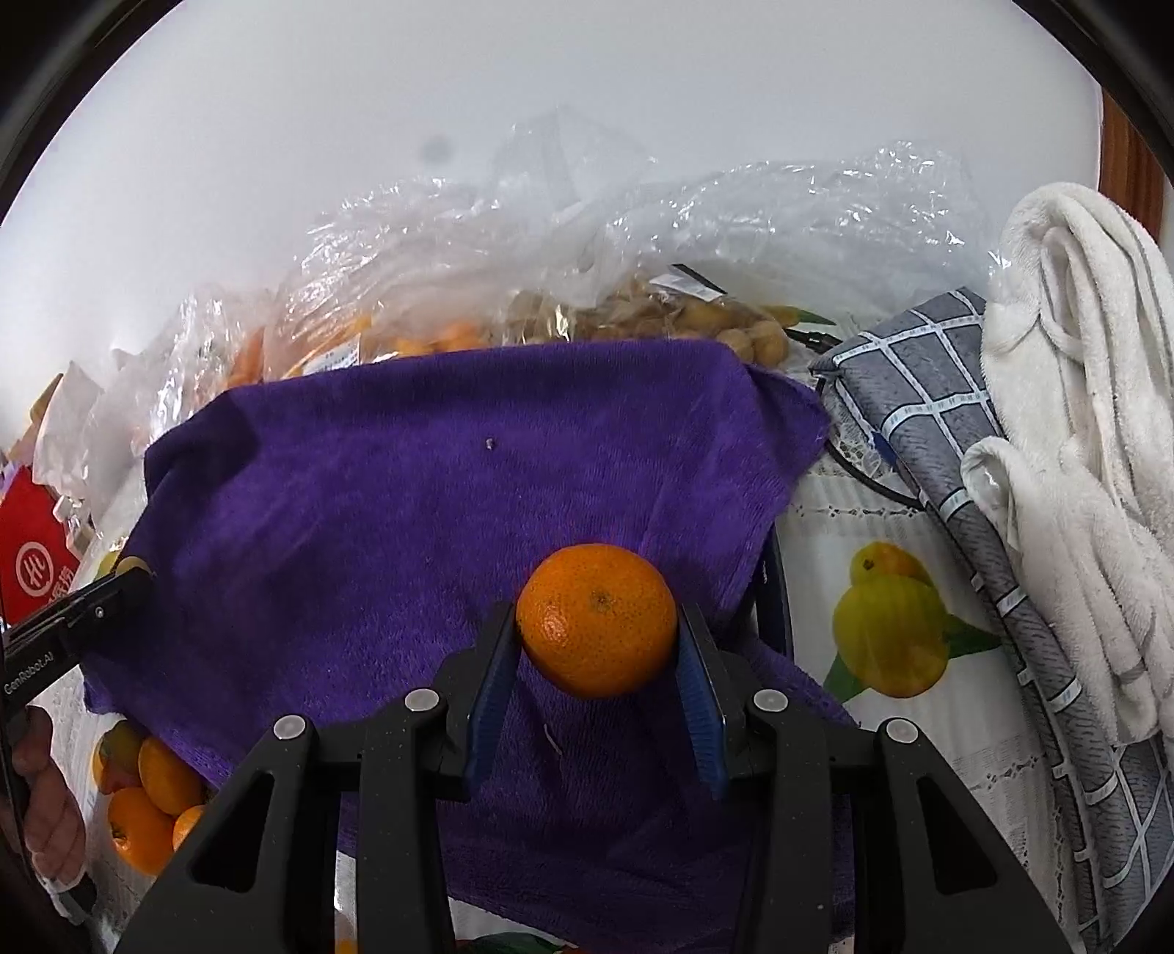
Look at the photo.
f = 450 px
**Range to the grey checked cloth?**
approximately 15.8 centimeters

**Looking at the orange at pixel [596, 610], how wide is it?**
approximately 3.9 centimeters

**Find the depth of the purple towel.**
approximately 18.4 centimeters

